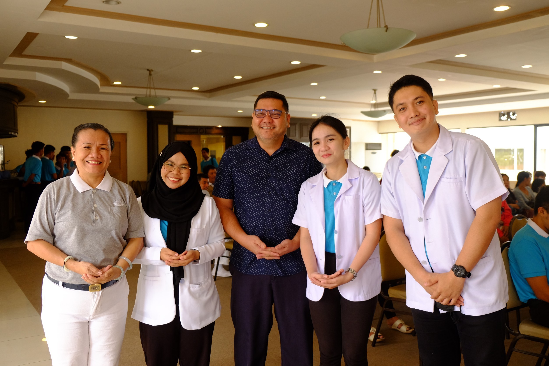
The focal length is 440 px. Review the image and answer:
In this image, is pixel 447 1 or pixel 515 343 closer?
pixel 515 343

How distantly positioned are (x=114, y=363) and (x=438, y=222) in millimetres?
1700

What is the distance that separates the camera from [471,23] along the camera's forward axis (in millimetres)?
5641

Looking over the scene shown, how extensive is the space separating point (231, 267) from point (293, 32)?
163 inches

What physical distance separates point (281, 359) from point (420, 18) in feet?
14.6

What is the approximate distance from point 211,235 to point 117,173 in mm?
11827

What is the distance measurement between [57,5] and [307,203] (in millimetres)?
3981

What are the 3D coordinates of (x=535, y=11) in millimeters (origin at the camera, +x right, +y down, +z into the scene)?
(3071, -2015, 5168)

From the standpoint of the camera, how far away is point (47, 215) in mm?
2072

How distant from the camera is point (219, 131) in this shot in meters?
15.6

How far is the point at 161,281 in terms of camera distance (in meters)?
2.32

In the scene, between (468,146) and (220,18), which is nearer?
(468,146)

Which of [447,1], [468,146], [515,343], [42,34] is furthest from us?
[42,34]

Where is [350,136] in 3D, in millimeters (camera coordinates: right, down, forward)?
(2985, -1812, 17188)

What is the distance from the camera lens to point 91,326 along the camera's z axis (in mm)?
2131

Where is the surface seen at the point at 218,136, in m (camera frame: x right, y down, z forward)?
(-2.02, -1.68, 15.77)

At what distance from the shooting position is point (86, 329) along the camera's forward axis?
2.13 meters

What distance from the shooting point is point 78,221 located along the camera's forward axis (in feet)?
6.88

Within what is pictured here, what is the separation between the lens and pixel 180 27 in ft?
18.1

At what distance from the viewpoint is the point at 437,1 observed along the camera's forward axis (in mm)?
4805

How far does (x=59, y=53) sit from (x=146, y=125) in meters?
6.66

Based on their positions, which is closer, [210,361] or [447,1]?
[210,361]

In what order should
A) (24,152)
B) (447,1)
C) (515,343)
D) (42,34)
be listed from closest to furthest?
(515,343), (447,1), (42,34), (24,152)
